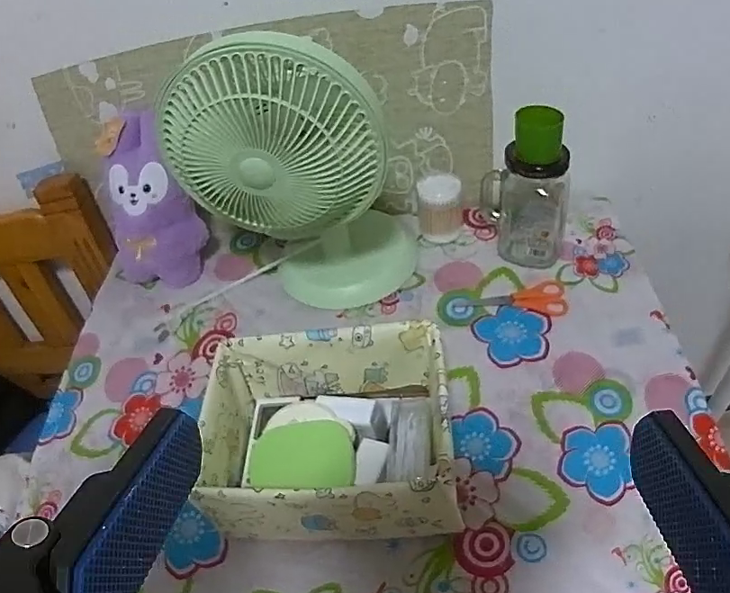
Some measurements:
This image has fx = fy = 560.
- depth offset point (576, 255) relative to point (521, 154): 8.9 cm
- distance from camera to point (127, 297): 71.1 cm
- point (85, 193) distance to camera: 71.3 cm
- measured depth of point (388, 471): 43.5 cm
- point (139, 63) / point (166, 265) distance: 25.9 cm
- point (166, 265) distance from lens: 68.5 cm
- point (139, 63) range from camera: 60.9 cm
